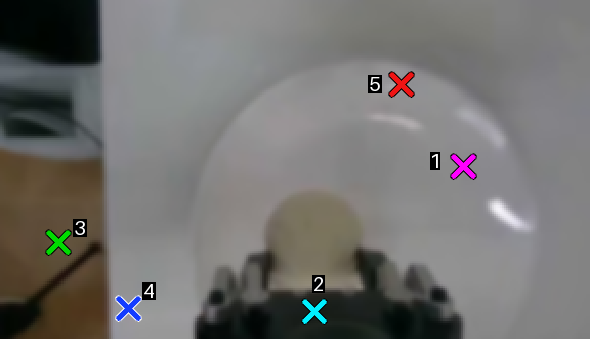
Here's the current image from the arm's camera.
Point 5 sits 29.9 cm from the camera.
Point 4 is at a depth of 31.2 cm.
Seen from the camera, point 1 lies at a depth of 31.2 cm.
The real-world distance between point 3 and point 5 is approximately 109.7 cm.
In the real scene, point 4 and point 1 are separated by 34.2 cm, point to point.
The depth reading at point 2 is 14.5 cm.
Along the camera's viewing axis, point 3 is 99.6 cm out.
